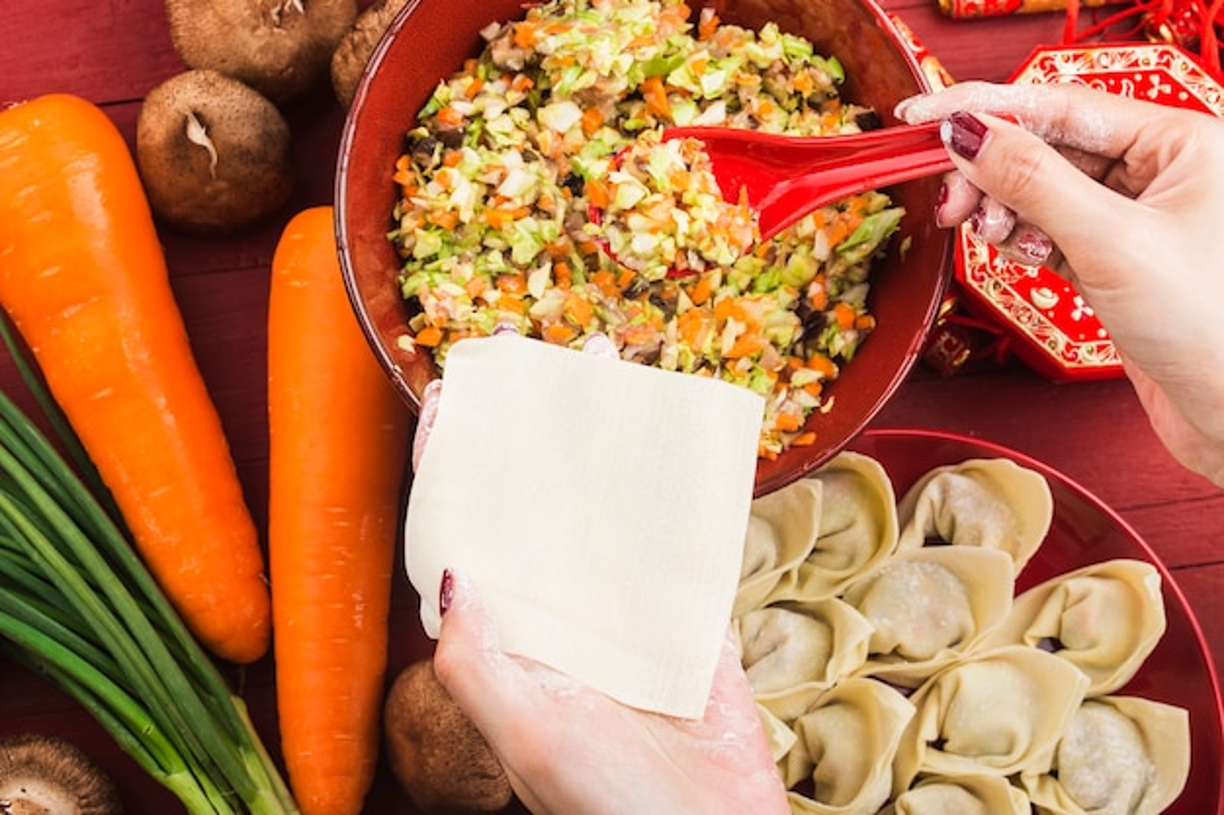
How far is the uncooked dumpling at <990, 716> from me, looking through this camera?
60.0cm
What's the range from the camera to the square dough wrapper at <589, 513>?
48.5cm
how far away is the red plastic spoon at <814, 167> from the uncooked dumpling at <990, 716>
19.9cm
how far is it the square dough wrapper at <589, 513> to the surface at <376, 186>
12.8cm
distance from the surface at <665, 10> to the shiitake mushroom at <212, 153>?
16.0cm
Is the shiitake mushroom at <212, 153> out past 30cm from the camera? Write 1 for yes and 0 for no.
1
